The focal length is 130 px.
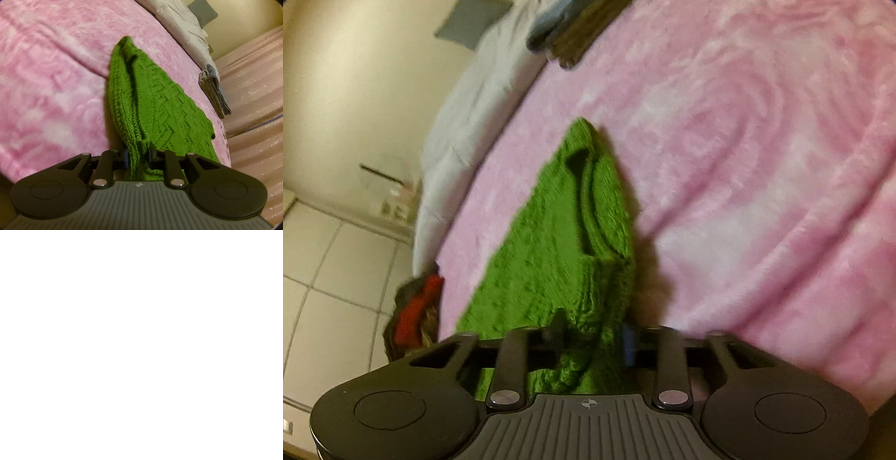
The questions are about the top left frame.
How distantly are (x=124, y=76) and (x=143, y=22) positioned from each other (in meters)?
0.470

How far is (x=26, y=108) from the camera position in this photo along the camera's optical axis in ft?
0.307

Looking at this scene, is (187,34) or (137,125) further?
(187,34)

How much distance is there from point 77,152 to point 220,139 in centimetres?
65.5

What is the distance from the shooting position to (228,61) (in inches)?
62.80

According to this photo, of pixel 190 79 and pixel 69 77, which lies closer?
pixel 69 77

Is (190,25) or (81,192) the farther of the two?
(190,25)

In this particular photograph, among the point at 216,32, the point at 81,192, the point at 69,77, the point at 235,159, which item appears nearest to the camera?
the point at 81,192

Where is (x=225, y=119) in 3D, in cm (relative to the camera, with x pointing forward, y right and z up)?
(131.1, 100.9, -5.9)

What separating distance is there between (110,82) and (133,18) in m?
0.423

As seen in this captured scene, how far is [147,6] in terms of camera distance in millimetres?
637

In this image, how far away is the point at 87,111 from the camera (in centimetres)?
14.8

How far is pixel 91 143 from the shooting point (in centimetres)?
13.5

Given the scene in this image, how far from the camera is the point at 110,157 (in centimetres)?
9.0

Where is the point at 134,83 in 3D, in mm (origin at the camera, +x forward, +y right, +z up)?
(193, -6, 46)

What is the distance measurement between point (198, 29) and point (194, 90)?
1.107 m

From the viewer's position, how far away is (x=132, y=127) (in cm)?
14.8

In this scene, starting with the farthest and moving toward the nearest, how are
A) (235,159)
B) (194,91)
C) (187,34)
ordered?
1. (235,159)
2. (187,34)
3. (194,91)

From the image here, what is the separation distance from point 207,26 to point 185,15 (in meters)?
0.754

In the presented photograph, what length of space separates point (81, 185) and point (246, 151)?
144.3 centimetres

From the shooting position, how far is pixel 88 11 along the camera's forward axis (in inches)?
9.70

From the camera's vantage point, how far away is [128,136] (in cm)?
13.9

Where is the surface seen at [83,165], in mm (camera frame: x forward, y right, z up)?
(75, -35, -32)
